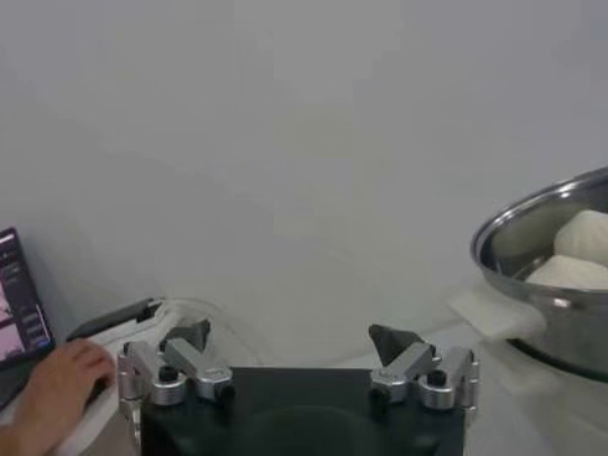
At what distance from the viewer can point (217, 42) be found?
0.636m

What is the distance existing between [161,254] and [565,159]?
2.197ft

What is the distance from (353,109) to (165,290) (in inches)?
17.91

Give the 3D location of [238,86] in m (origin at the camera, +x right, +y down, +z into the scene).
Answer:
(-0.106, -0.227, 0.648)

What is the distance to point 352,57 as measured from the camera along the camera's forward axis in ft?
2.057

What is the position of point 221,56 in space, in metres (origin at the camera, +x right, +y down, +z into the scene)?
(-0.133, -0.273, 0.640)

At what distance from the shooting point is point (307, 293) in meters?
0.714

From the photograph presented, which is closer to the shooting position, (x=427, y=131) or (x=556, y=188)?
(x=556, y=188)

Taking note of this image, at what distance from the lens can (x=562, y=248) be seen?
451mm

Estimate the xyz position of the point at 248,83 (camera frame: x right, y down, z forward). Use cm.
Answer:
(-9.0, -23.0, 64.7)

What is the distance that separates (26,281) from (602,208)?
0.874m

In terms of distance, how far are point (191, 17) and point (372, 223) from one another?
1.435 feet

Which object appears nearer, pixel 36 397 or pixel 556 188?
pixel 36 397

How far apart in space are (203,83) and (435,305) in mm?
533

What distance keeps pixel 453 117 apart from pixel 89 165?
0.609m

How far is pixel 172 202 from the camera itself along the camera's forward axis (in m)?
0.695

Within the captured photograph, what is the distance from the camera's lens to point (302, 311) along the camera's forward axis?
723mm

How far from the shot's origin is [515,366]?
0.360 meters

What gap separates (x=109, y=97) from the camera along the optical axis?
0.664 m

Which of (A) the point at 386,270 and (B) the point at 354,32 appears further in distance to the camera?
(A) the point at 386,270

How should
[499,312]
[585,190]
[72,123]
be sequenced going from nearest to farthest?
[499,312] → [585,190] → [72,123]

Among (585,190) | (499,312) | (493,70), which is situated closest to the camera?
(499,312)

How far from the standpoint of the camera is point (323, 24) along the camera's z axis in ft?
2.032
